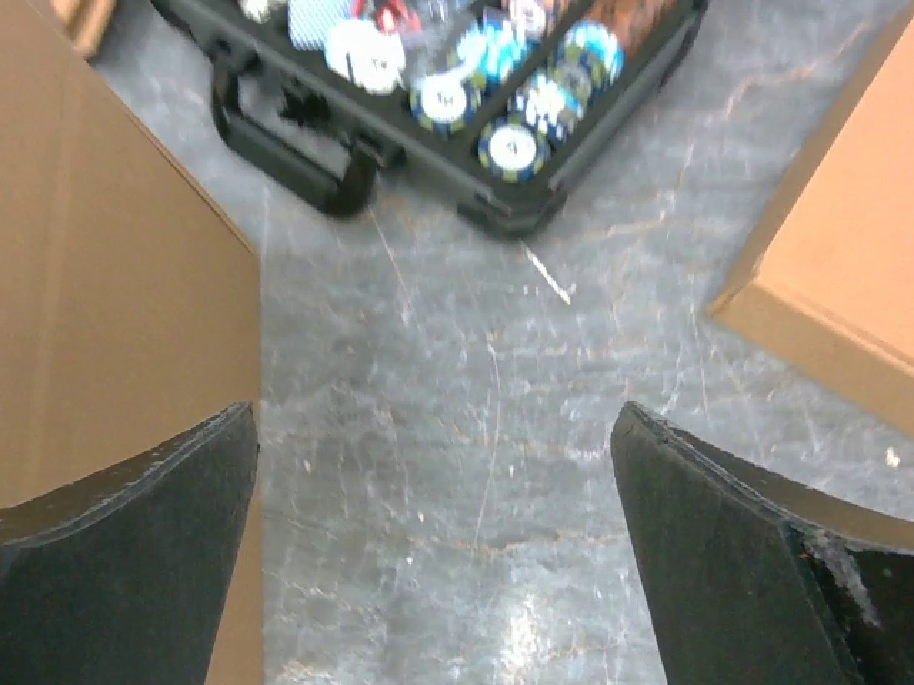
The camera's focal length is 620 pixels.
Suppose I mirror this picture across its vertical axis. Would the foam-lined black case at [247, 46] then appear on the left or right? right
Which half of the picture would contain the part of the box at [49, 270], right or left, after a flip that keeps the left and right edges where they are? left
